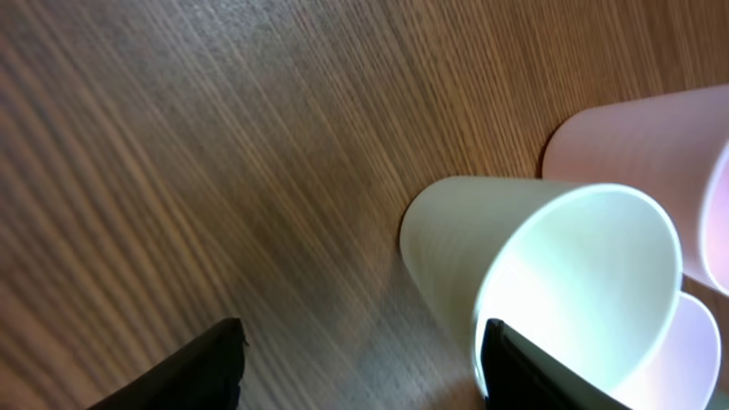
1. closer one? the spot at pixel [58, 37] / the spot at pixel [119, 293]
spot at pixel [58, 37]
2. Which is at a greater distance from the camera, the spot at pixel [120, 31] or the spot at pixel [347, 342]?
spot at pixel [347, 342]
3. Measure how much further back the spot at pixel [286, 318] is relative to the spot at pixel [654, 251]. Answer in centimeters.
6.1
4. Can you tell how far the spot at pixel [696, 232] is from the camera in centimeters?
11.4
